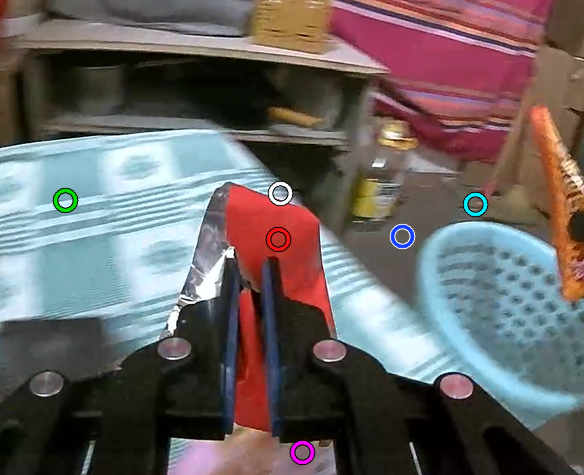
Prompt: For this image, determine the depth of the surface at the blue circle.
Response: 1318 millimeters

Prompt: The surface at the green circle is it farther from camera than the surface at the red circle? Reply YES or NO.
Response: YES

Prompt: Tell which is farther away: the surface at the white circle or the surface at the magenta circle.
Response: the surface at the white circle

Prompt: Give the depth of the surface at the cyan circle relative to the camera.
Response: 1570 millimeters

